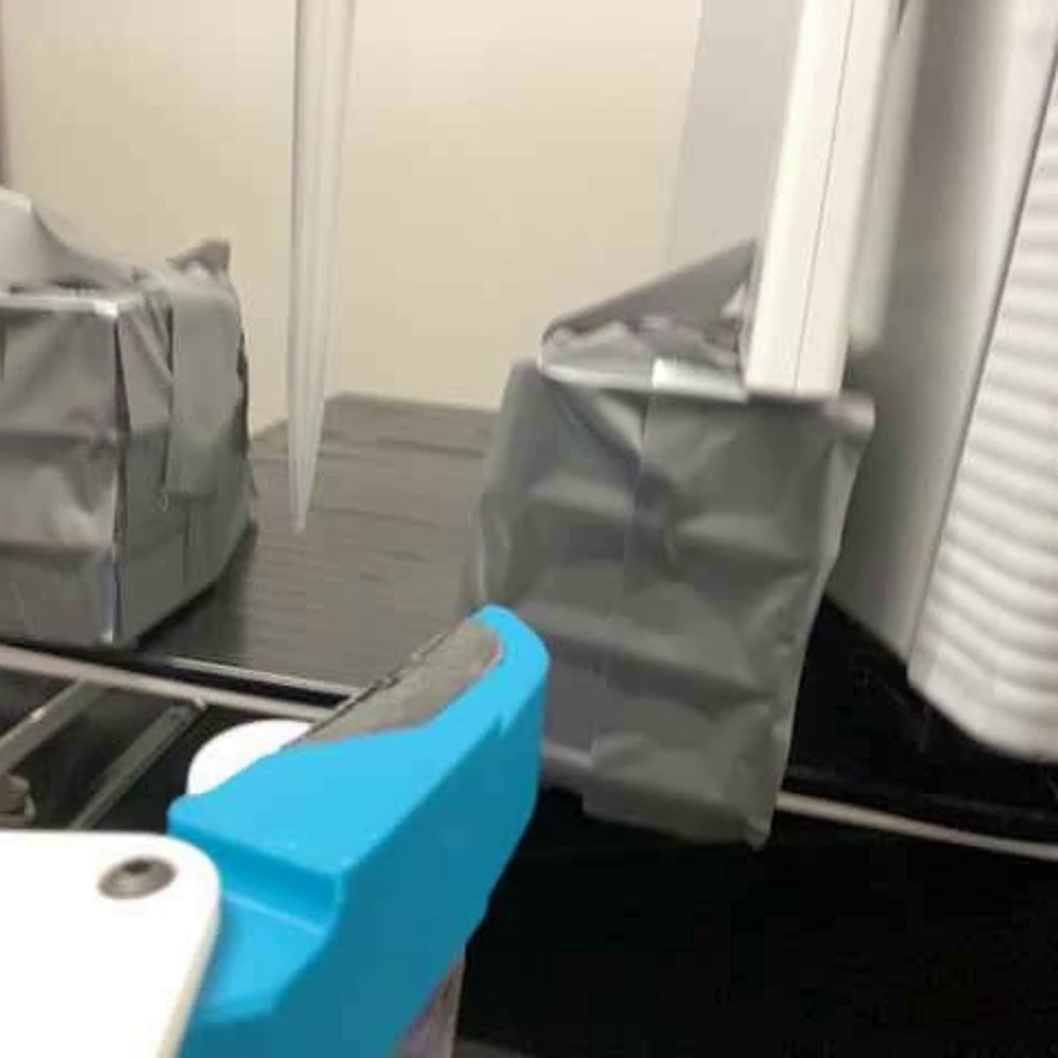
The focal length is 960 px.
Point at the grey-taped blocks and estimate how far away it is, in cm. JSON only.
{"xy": [668, 598], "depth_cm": 23.9}
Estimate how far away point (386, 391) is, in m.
0.959
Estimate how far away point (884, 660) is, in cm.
27.1
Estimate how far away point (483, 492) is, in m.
0.243
